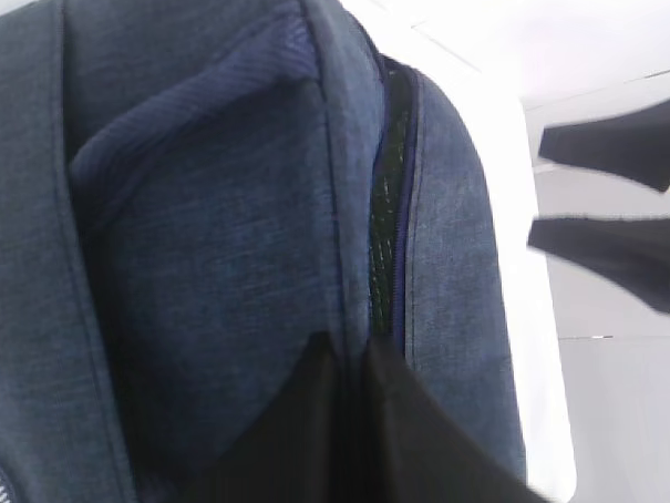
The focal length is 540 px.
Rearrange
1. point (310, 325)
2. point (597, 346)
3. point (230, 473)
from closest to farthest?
1. point (230, 473)
2. point (310, 325)
3. point (597, 346)

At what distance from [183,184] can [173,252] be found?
1.5cm

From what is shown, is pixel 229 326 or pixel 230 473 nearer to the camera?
pixel 230 473

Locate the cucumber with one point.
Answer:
(383, 202)

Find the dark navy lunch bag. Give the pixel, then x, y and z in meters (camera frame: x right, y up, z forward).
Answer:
[206,225], at (-0.027, 0.006, 0.116)

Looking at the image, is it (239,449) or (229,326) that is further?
(229,326)

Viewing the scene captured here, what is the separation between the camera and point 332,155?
105 millimetres

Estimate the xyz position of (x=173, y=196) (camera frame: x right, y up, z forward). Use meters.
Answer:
(-0.035, 0.012, 0.117)

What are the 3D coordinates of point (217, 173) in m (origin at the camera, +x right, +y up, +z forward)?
(-0.025, 0.016, 0.114)

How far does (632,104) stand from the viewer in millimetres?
809

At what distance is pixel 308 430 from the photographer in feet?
0.265

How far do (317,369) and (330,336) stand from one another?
1.1cm

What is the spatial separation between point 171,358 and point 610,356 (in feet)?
2.868

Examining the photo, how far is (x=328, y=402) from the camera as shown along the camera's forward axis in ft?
0.292

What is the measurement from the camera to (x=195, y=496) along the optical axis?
65mm

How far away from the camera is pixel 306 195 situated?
4.25 inches

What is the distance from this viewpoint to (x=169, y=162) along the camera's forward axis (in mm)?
117

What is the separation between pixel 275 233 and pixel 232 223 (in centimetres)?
1.0

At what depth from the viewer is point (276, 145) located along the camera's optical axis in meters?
0.109
